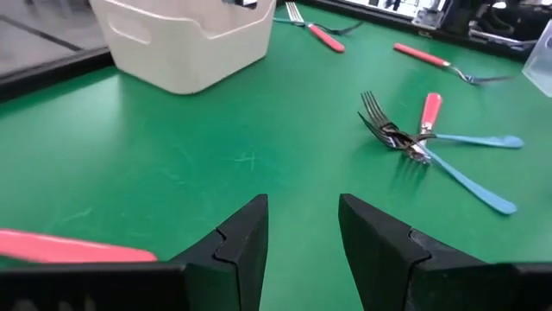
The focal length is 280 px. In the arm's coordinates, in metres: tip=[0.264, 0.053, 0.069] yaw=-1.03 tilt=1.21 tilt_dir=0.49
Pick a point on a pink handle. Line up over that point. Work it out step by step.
Pink handle: at (70, 249)
Going straight down, the gripper lands at: (277, 294)
Gap right in the image ≈ -0.118 m
Gap up in the image ≈ 0.013 m
Image right, in the arm's axes = (cos(yaw), sin(yaw)) = (cos(-1.03), sin(-1.03)) = (0.515, -0.857)
Image up, in the arm's axes = (-sin(yaw), cos(yaw)) = (0.857, 0.515)
Move = gap right × image right + gap up × image up = -0.118 × (0.515, -0.857) + 0.013 × (0.857, 0.515) = (-0.050, 0.108) m
Target = tip + move = (0.264, 0.053) + (-0.050, 0.108) = (0.214, 0.161) m
Distance to move = √((-0.050)² + 0.108²) = 0.119 m
Lined up already (within 0.02 m)? 0.119 ≥ 0.02, so no
